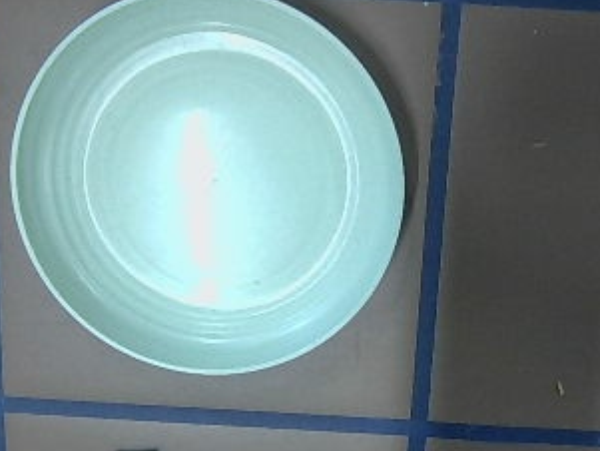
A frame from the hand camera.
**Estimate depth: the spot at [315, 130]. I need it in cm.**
48.4 cm

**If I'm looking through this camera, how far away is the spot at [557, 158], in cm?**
47.9 cm

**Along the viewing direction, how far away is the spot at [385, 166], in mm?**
480 mm

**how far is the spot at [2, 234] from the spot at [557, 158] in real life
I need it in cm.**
30.0 cm

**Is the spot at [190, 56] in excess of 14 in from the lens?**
yes

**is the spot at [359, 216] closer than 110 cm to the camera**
yes

